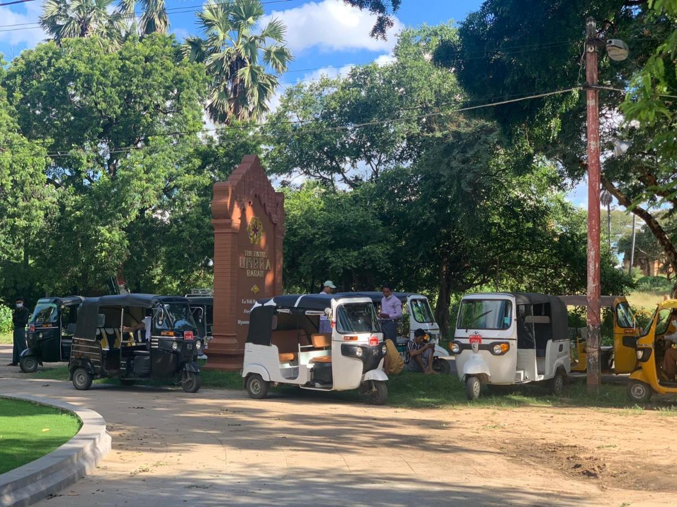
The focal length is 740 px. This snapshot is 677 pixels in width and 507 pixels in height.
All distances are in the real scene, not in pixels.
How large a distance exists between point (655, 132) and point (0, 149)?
2701cm

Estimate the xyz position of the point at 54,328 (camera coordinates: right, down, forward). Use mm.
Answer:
(-7991, 2103, 20953)

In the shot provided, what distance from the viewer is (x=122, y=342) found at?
656 inches

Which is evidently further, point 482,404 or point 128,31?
point 128,31

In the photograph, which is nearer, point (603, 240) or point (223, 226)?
point (223, 226)

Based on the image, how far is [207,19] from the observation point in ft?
127

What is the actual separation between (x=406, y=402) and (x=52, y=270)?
77.4ft

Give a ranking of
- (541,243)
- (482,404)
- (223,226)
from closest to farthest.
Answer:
(482,404) → (223,226) → (541,243)

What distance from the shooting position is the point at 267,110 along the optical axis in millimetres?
40219

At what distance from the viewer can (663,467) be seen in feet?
29.1

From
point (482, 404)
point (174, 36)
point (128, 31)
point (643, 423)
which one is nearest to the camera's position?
point (643, 423)

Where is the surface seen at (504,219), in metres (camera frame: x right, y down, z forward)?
(6.56, -1.33, 29.42)

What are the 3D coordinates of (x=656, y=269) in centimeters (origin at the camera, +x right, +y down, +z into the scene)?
(2876, 145, 6725)

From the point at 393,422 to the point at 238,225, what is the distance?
31.4 ft

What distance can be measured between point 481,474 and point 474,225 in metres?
18.3

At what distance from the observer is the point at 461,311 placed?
49.7ft

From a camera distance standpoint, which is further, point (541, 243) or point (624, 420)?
point (541, 243)

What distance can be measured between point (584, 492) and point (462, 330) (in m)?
7.21

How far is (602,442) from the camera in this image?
34.4ft

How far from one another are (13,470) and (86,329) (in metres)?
9.90

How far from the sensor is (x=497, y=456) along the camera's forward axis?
945 centimetres

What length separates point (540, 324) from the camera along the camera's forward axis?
15.8m

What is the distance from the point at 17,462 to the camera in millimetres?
7816
